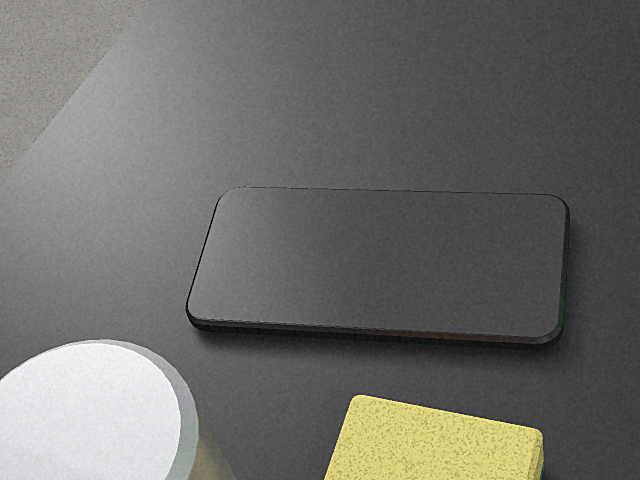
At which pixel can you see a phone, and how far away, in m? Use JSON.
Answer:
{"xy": [385, 267], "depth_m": 0.461}

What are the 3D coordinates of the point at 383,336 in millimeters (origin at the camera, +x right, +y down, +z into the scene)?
(25, 38, 443)

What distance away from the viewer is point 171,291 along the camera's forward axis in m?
0.484

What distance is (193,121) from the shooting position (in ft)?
1.795

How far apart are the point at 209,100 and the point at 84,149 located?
0.066 meters

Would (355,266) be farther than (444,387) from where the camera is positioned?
Yes

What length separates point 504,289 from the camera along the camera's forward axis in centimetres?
44.4

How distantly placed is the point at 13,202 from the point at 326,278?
16.9 centimetres

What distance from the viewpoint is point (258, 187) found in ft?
1.645

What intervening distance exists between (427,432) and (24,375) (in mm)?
141

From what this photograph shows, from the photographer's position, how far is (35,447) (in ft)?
1.035

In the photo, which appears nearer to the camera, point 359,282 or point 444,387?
point 444,387

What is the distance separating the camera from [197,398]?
1.468ft

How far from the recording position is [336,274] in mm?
463

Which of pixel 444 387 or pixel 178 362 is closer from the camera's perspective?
pixel 444 387

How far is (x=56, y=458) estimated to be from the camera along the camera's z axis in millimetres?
312

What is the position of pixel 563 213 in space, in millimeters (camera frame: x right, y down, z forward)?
(101, -11, 462)

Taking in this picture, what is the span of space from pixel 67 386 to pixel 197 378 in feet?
0.426
